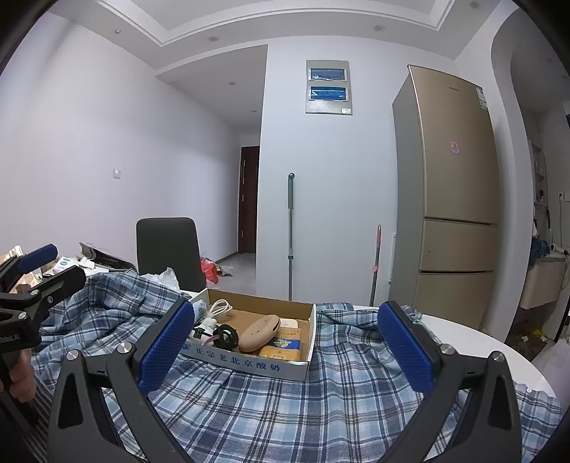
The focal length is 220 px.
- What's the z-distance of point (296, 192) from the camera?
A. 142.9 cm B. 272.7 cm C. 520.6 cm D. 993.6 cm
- A
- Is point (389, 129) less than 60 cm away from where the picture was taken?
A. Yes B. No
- B
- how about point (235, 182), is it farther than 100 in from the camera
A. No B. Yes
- B
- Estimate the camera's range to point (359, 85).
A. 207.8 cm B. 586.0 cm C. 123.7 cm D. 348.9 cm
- C
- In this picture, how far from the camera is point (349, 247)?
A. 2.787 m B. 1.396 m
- B
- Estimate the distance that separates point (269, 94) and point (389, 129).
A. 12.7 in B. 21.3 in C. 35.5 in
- C
